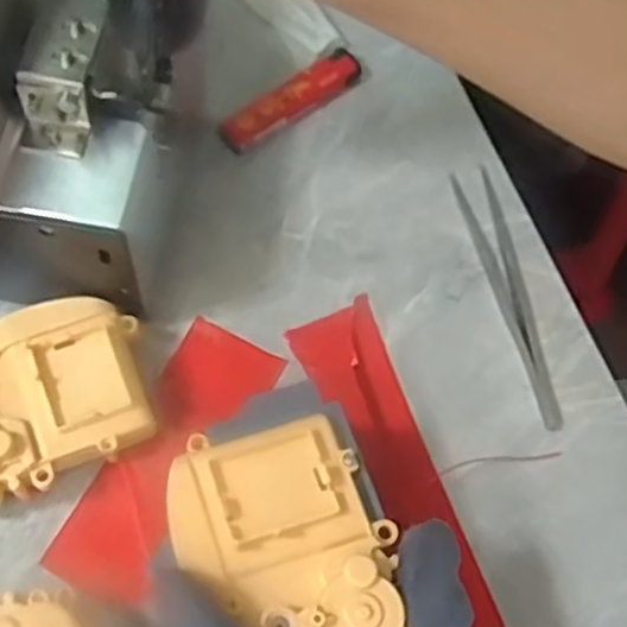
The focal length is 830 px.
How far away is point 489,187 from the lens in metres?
0.43

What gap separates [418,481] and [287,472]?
0.08m

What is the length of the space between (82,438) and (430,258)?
0.606 feet

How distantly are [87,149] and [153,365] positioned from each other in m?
0.10

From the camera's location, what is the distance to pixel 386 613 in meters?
0.27

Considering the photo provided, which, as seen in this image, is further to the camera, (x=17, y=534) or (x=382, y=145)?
(x=382, y=145)

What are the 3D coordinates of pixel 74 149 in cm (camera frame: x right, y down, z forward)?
(-9.4, -6.4, 32.8)

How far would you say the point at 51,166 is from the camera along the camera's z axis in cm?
32.2

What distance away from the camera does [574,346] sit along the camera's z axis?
0.39m

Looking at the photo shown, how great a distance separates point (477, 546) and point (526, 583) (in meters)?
0.02

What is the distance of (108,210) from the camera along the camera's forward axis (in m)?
0.31

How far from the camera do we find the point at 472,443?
0.36 meters

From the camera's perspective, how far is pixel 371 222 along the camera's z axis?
41.4 centimetres

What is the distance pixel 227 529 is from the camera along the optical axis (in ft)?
0.93

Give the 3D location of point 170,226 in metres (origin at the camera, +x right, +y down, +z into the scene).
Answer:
(-0.070, -0.041, 0.404)

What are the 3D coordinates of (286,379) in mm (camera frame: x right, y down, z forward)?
(-13, 30, 371)

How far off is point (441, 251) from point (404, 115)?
0.08 meters

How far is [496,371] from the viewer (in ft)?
1.25

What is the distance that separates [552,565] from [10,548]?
225 mm

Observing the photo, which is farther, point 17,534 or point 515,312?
point 515,312
